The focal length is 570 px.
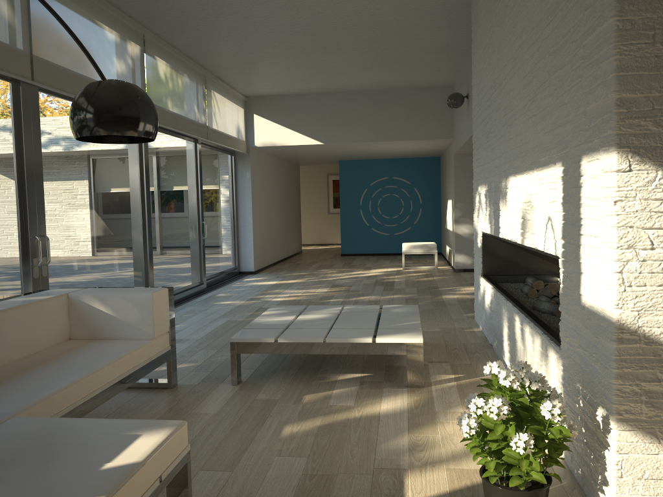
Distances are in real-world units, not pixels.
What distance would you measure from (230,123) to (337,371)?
592 centimetres

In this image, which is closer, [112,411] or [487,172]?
[112,411]

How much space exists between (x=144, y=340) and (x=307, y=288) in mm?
4692

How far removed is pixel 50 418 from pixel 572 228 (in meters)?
2.13

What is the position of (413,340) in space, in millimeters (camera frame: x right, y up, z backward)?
(502, -611, -3521)

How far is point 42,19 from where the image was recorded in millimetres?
4290

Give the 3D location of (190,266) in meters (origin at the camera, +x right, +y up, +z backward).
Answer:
(-1.87, -0.34, -7.57)

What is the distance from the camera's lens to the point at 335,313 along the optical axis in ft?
14.5

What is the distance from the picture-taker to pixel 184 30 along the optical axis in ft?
20.1

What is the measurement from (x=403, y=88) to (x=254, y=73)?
2628 mm

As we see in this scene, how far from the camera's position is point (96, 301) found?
134 inches

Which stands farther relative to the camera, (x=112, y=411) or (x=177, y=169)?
(x=177, y=169)

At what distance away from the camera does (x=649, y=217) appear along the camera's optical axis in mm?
1840

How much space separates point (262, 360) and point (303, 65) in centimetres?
475

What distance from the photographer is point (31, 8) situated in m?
4.17

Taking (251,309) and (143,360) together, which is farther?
(251,309)

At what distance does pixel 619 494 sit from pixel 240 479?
143 cm

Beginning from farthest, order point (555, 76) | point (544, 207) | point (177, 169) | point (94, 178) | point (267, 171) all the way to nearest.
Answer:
point (267, 171) > point (177, 169) > point (94, 178) > point (544, 207) > point (555, 76)

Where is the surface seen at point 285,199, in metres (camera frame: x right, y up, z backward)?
(-1.01, 0.92, -12.75)

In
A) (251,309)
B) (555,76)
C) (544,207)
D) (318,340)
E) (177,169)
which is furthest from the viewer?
(177,169)

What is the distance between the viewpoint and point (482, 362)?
406 cm

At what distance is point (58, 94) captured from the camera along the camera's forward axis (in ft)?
15.0

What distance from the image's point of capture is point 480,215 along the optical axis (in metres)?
5.11
